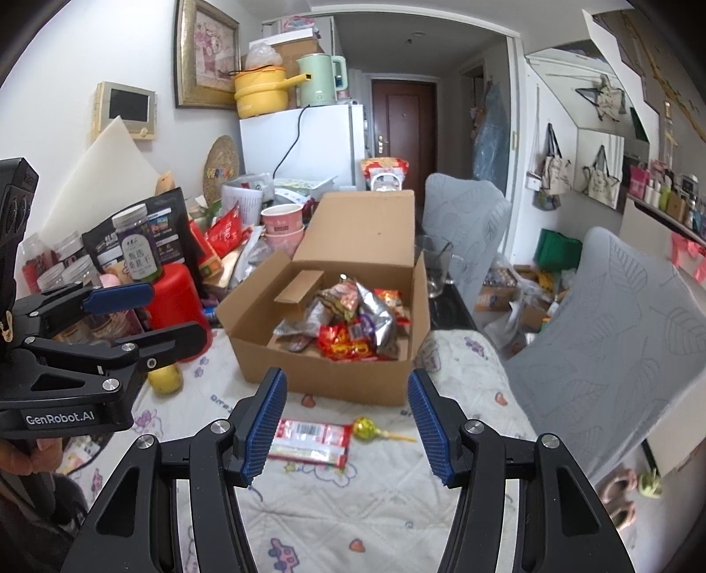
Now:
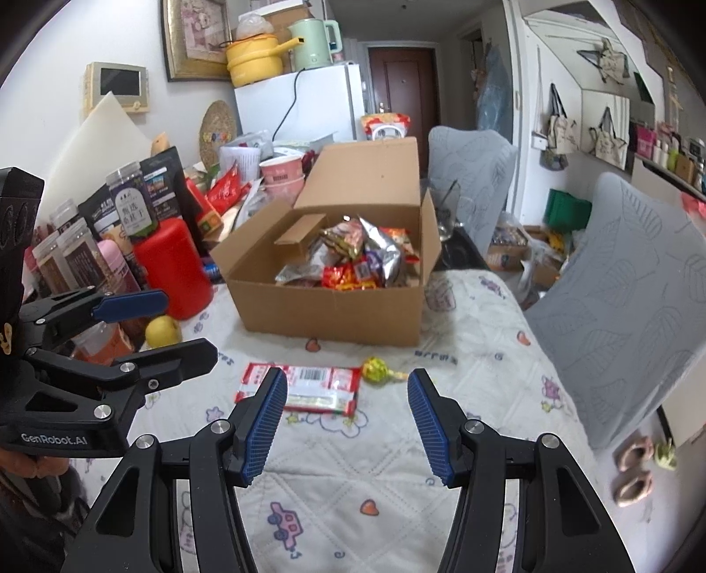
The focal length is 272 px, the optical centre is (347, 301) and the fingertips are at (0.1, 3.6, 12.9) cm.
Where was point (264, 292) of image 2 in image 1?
[265, 351]
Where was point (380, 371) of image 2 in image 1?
[368, 430]
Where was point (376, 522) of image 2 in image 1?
[362, 557]
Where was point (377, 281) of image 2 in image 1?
[369, 344]
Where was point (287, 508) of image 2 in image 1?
[285, 543]
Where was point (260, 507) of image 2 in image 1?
[261, 542]
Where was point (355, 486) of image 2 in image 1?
[345, 528]
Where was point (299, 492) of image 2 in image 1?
[296, 530]
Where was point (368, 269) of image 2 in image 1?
[361, 331]
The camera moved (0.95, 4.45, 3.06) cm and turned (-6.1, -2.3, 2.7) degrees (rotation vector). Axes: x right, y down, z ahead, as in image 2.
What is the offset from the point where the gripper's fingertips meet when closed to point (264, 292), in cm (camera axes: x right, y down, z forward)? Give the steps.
In image 1: (265, 351)
Lens distortion: too large to triangulate
Depth by eye: about 29.6 cm
Right of the camera: about -9.3 cm
Down from the camera: about -1.0 cm
From the fingertips = (right, down, depth) - fingertips = (-9.3, -1.0, 29.6) - (0.1, 3.6, 12.9) = (-9.4, -4.6, 16.7) cm
Would the fingertips close on that exact spot? no
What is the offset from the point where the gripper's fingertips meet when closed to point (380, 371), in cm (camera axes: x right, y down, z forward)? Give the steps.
In image 1: (368, 430)
Lens distortion: too large to triangulate
Depth by eye: about 27.2 cm
Right of the camera: about 3.3 cm
Down from the camera: about 7.2 cm
From the fingertips = (right, down, depth) - fingertips = (3.3, 7.2, 27.2) - (0.1, 3.6, 12.9) = (3.2, 3.6, 14.3) cm
Would the fingertips close on that exact spot? no
